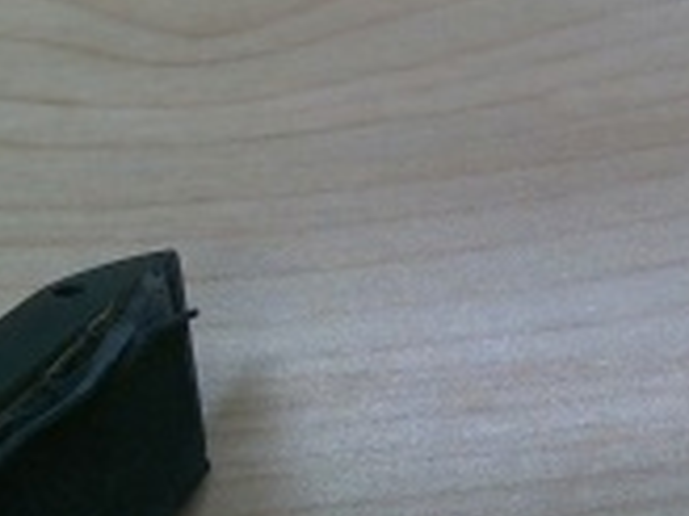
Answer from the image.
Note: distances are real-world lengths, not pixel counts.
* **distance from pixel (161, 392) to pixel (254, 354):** 2.4 centimeters
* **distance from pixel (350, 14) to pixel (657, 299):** 5.7 centimeters
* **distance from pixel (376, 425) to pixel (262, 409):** 1.3 centimeters
